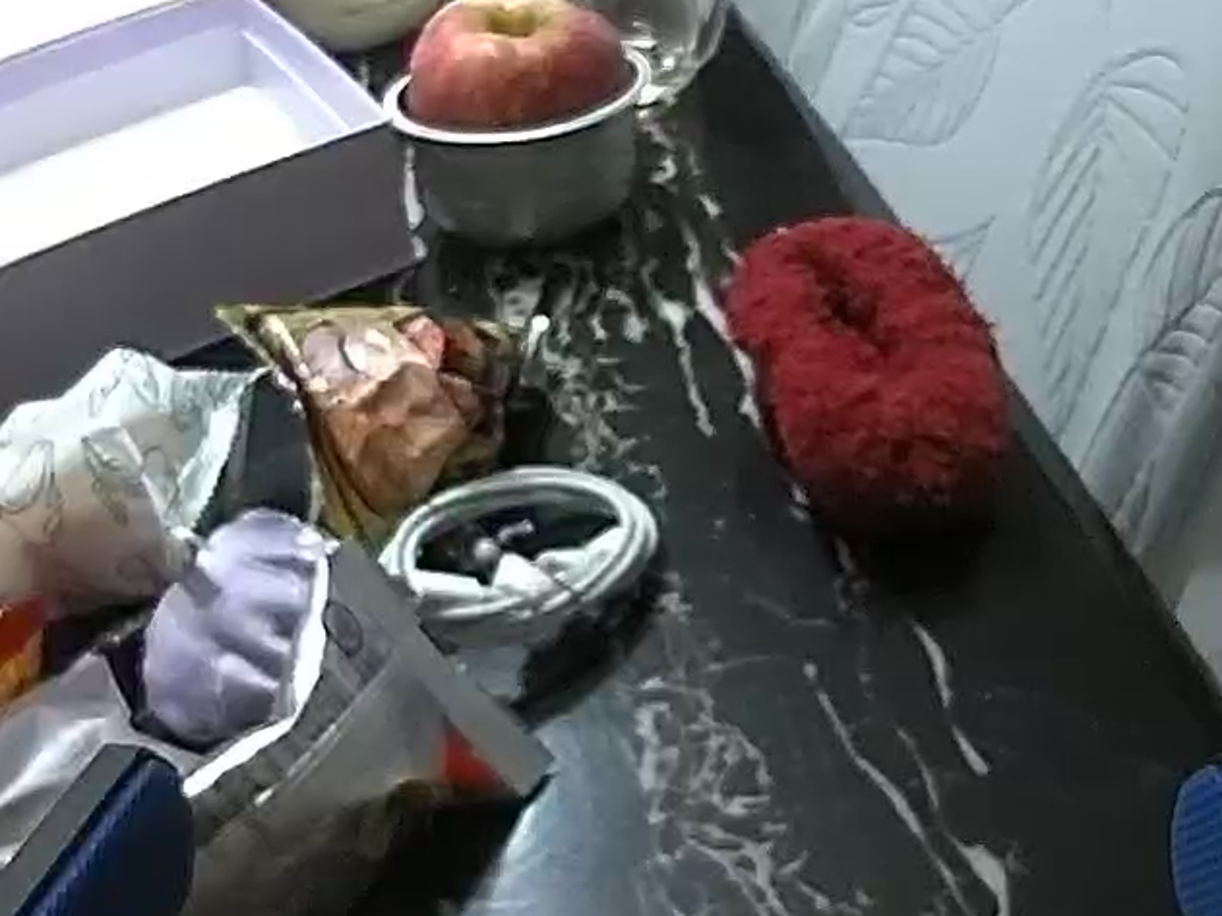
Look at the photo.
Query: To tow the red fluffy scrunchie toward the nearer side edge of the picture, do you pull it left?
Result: no
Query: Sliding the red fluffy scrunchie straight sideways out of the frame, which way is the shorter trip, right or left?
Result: right
